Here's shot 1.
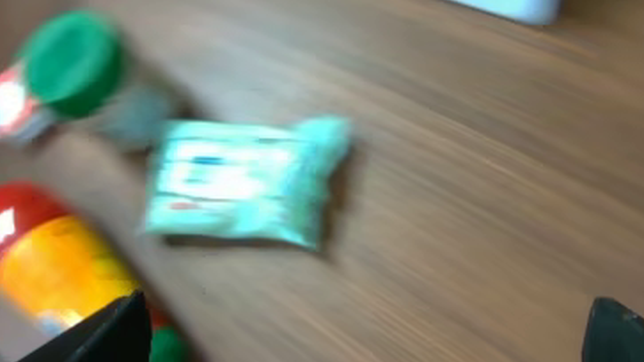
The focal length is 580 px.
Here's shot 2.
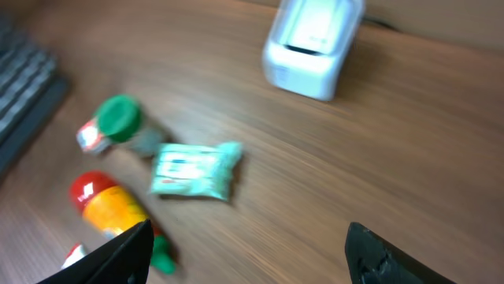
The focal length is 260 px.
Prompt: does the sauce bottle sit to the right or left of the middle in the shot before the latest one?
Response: left

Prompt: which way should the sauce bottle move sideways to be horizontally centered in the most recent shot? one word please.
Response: right

